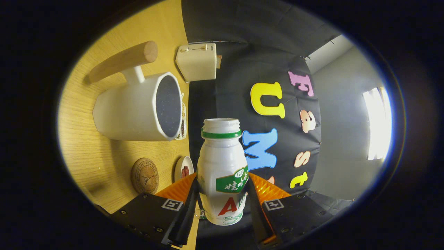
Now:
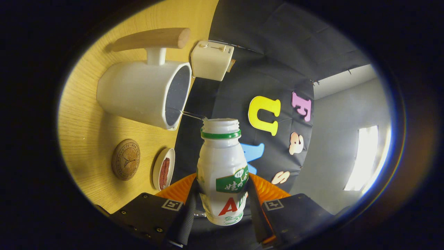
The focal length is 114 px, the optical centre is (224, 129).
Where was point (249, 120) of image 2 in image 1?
[255, 108]
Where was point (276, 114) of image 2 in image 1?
[280, 96]
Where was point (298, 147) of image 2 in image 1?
[311, 124]
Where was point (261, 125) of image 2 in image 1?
[268, 111]
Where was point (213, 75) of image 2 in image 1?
[205, 75]
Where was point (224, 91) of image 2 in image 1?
[221, 87]
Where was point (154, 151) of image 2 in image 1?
[171, 163]
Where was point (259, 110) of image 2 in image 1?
[261, 97]
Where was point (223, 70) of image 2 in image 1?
[213, 68]
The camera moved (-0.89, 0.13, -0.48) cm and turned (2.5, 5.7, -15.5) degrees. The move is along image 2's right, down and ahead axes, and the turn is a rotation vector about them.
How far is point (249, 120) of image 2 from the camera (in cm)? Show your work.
Match in image 1: (255, 108)
Lens distortion: small
Without the rotation = (255, 108) rotated by (-2.5, -5.7, 15.5) degrees = (247, 121)
Shift in x = 247 - 249 = -2 px, too small to triangulate
Depth ≈ 89.2 cm
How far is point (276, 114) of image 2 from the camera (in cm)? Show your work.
Match in image 1: (280, 96)
Lens distortion: too large to triangulate
Depth ≈ 96.2 cm
